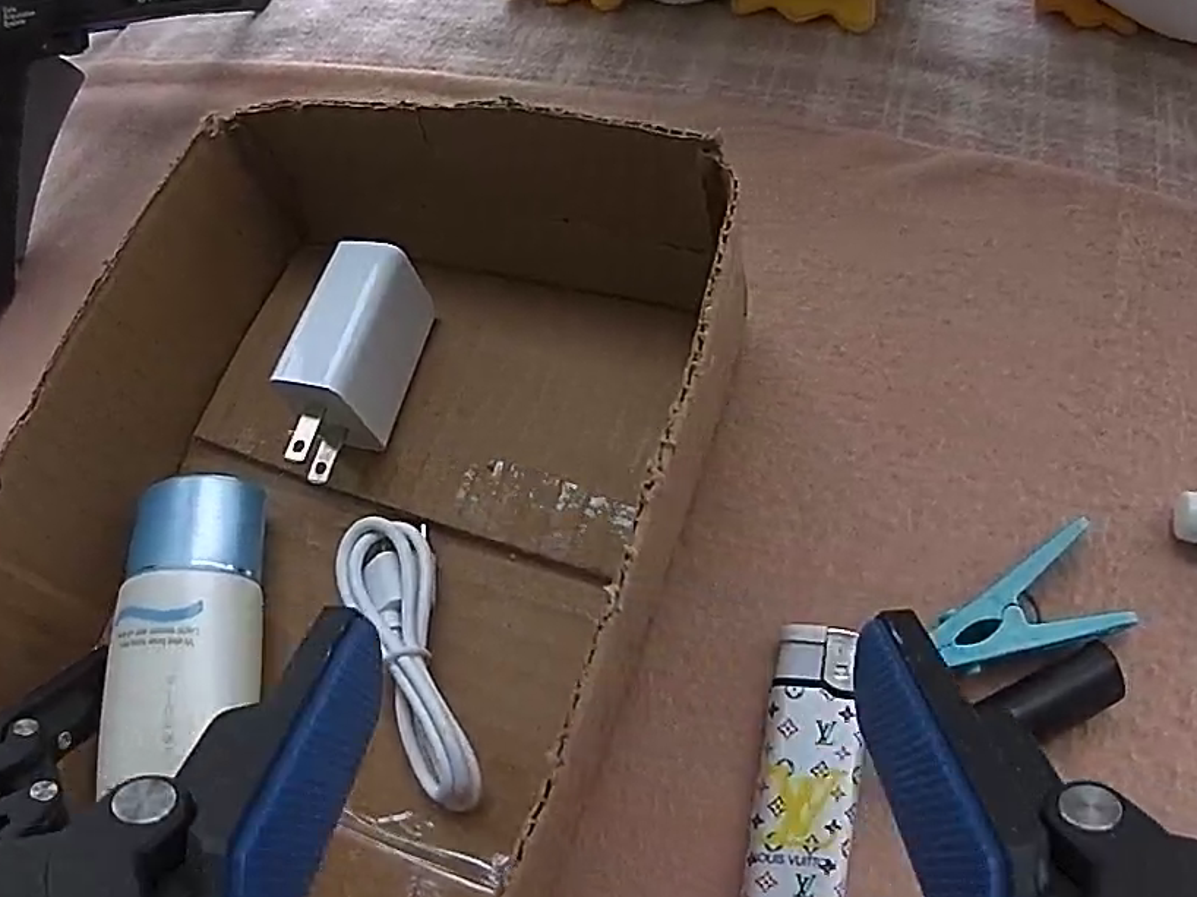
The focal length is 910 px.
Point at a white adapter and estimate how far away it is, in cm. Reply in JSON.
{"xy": [354, 347], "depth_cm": 22.8}
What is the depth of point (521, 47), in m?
0.339
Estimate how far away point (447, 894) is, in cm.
18.7
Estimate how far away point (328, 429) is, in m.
0.238
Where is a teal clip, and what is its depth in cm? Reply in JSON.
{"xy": [995, 625], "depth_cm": 19.5}
